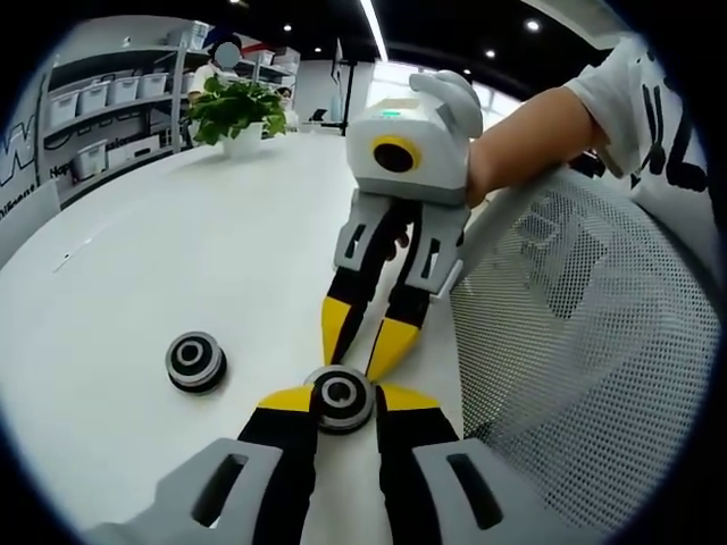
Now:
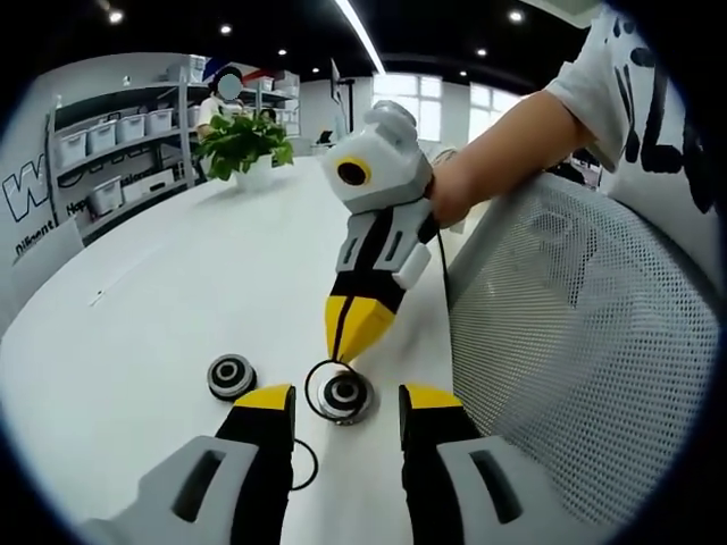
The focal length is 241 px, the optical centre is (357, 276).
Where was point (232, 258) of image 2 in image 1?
[209, 223]
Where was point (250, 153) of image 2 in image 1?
[242, 119]
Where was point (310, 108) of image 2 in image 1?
[307, 86]
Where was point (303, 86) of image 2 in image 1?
[303, 64]
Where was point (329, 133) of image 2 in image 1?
[323, 111]
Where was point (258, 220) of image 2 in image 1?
[241, 187]
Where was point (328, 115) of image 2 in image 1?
[325, 94]
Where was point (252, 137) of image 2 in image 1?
[246, 103]
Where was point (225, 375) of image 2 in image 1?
[187, 358]
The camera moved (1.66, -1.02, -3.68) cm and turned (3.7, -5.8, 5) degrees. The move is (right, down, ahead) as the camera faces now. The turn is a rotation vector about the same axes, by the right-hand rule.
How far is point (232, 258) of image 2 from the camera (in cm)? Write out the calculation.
Same point in image 1: (209, 223)
Lens distortion: too large to triangulate
Depth by eye ≈ 35.7 cm
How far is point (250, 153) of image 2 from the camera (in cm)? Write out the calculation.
Same point in image 1: (242, 119)
Lens distortion: too large to triangulate
Depth by eye ≈ 66.0 cm
